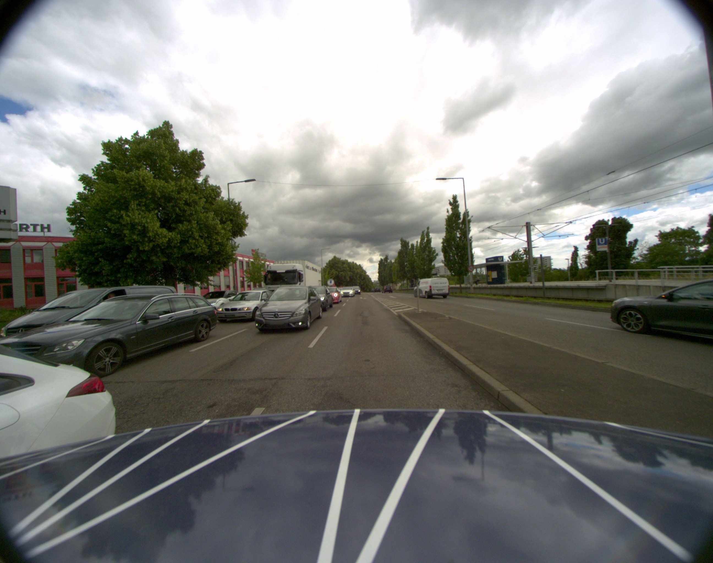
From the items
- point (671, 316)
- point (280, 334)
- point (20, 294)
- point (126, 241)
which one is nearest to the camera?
point (671, 316)

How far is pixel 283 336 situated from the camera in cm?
831

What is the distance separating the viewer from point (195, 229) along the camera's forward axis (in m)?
14.4

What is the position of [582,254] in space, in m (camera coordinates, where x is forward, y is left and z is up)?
(47.79, -42.83, 5.68)

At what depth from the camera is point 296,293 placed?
990cm

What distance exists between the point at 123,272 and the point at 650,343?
2073cm

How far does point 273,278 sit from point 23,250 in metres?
26.8

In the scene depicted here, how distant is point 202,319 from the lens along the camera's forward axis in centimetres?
742

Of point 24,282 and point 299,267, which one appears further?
point 24,282

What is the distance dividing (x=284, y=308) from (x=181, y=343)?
295cm

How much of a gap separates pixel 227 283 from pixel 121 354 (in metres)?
38.2

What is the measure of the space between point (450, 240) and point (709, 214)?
31.8 meters

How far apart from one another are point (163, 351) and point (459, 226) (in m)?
25.8

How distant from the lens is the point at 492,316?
11001mm

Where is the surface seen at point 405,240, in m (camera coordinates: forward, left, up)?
(47.90, -9.08, 8.42)

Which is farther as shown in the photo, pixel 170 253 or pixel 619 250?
pixel 619 250

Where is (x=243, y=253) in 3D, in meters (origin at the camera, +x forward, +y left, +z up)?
(45.42, 20.83, 5.55)

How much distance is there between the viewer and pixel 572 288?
18.7 meters

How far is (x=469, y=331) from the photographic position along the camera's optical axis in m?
7.44

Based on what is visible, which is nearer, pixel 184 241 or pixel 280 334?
pixel 280 334

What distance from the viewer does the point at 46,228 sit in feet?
84.4

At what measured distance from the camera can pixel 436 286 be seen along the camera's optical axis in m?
21.2

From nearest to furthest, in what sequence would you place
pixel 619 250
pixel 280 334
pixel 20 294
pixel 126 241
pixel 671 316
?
1. pixel 671 316
2. pixel 280 334
3. pixel 126 241
4. pixel 20 294
5. pixel 619 250
